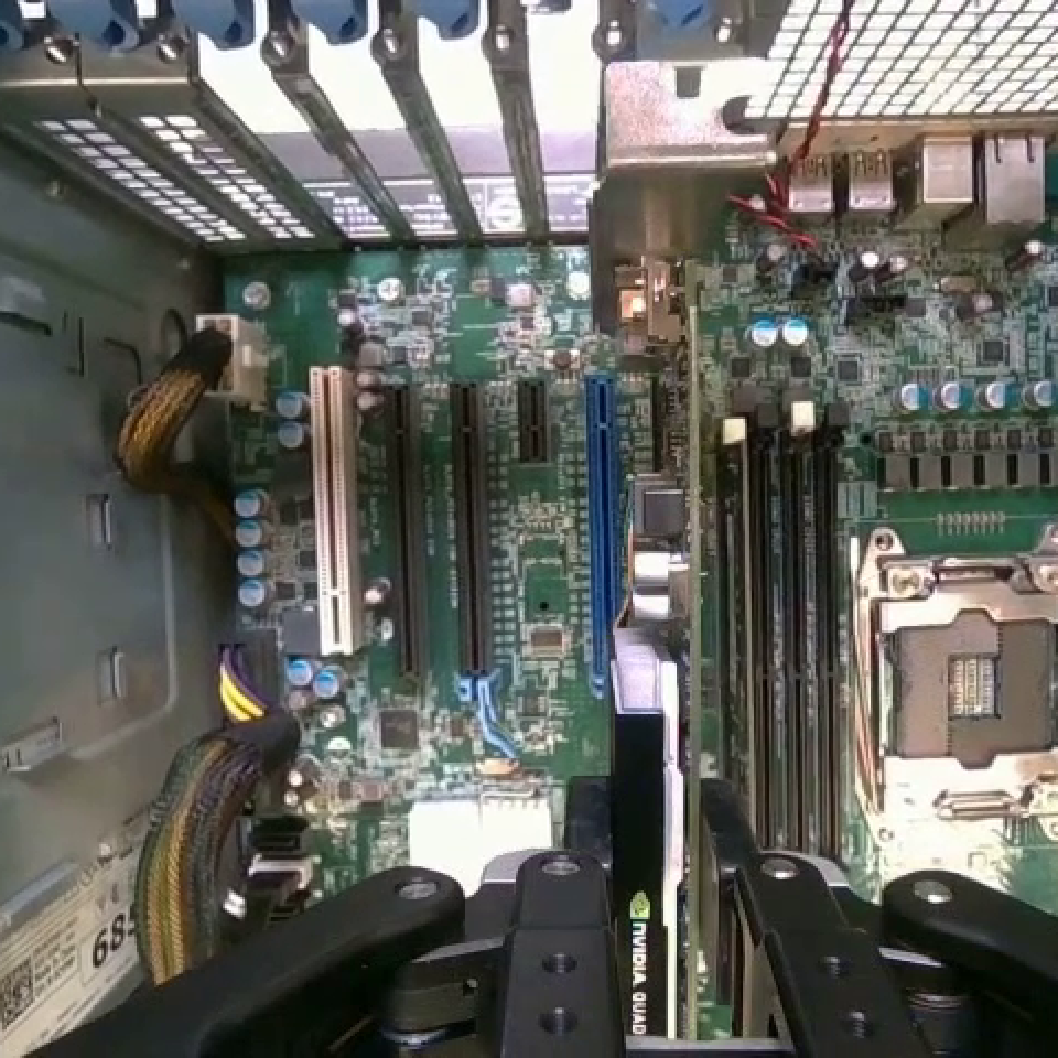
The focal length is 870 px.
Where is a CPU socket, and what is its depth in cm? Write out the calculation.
Location: (973, 649)
Opposite edges: (972, 559), (975, 819)
Size in pixels = sqrt((975 - 972)^2 + (819 - 559)^2) = 260 px
Actual size ≈ 8.3 cm
Depth = focal length * actual size / size in pixels = 870 * 8.3 / 260 = 27.8 cm
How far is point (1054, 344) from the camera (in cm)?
26.9
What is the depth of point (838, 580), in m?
0.272
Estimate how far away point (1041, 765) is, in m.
0.274
